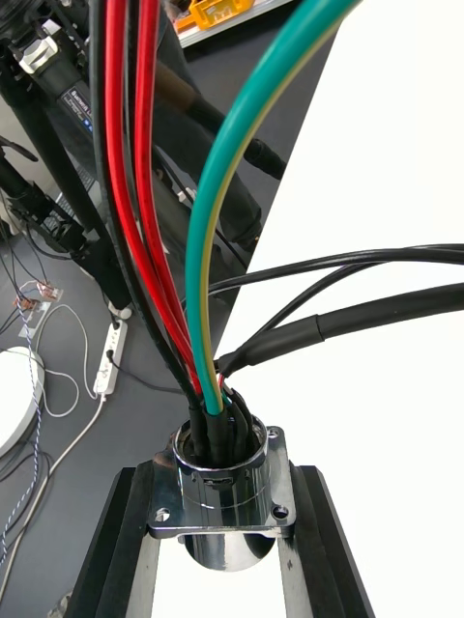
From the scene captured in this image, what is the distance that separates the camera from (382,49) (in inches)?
19.80

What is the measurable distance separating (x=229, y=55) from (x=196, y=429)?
267.1cm

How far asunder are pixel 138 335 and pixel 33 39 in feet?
3.46

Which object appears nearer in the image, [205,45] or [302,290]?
[302,290]

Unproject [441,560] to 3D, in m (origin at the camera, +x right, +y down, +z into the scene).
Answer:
(0.129, 0.154, 0.228)

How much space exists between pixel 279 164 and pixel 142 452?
2.808 ft

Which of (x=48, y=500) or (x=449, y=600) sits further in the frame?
(x=48, y=500)

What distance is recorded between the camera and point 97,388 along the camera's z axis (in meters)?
1.26

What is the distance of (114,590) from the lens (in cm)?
6.9

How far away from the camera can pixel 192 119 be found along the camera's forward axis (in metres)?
0.69

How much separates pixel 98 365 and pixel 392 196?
123.8 centimetres

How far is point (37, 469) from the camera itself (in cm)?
122.3

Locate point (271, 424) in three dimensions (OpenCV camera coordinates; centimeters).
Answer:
(3.6, 10.0, 32.3)

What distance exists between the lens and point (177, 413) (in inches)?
43.52

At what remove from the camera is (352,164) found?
16.78 inches

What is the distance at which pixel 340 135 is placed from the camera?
0.46m

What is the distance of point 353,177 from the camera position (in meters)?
0.42

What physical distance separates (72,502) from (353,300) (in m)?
1.11

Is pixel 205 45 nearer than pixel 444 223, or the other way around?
pixel 444 223

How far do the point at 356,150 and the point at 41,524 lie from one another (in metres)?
1.27

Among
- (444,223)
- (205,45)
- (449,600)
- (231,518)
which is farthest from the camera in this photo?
(205,45)

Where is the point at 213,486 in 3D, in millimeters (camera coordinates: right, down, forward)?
(-4, 43, 90)

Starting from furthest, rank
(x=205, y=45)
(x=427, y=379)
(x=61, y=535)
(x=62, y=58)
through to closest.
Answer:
(x=205, y=45) > (x=61, y=535) > (x=62, y=58) > (x=427, y=379)
